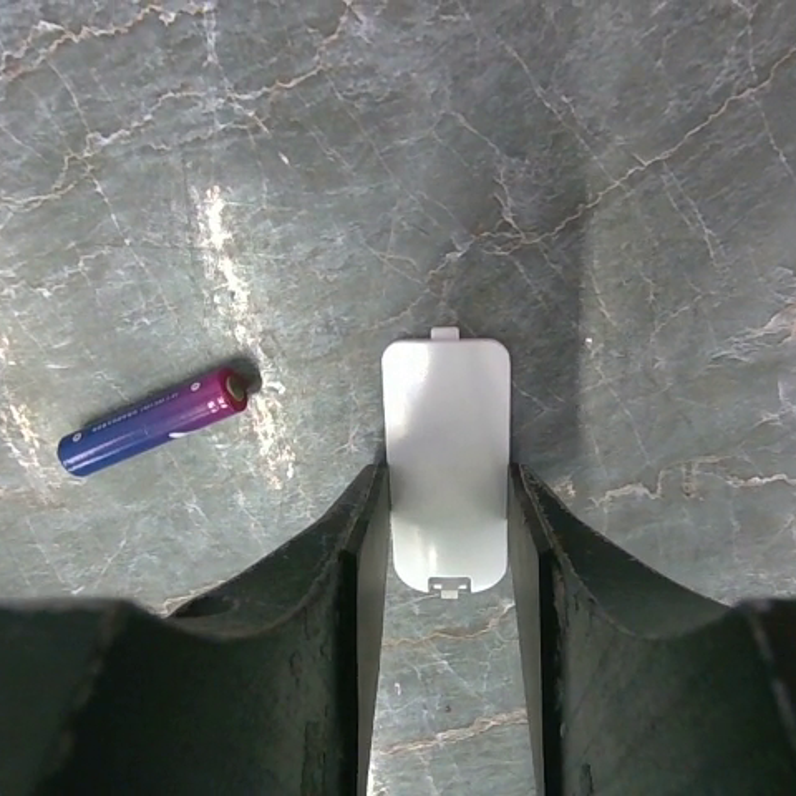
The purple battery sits 13.8 cm from the camera.
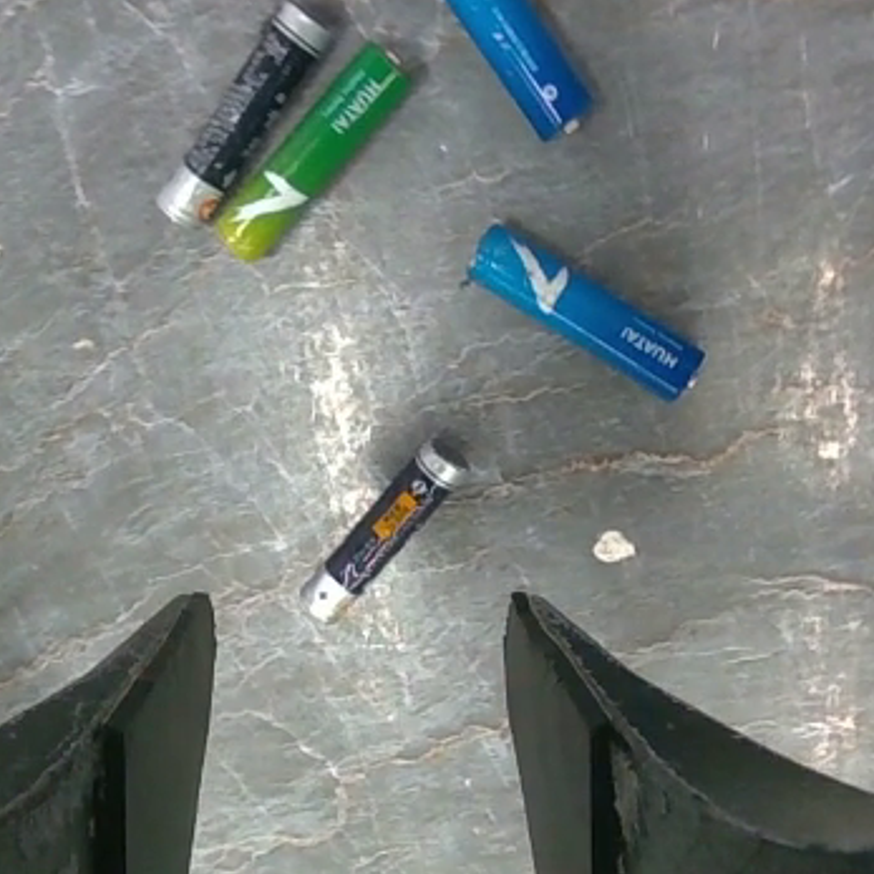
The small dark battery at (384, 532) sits 18.5 cm from the camera.
